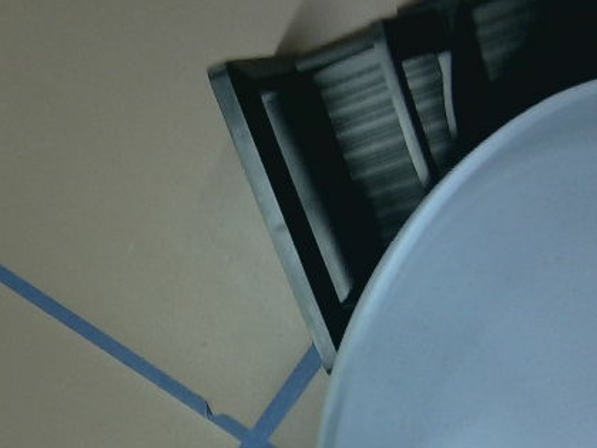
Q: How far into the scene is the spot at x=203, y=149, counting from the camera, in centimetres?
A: Close to 30.4 cm.
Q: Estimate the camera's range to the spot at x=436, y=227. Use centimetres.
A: It's about 17.2 cm away.
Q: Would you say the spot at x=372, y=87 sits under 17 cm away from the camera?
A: No.
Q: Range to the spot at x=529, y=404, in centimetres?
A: Approximately 20.5 cm.
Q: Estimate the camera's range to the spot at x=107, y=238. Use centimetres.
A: Its depth is about 32.9 cm.
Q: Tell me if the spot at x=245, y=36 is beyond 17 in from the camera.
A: No.
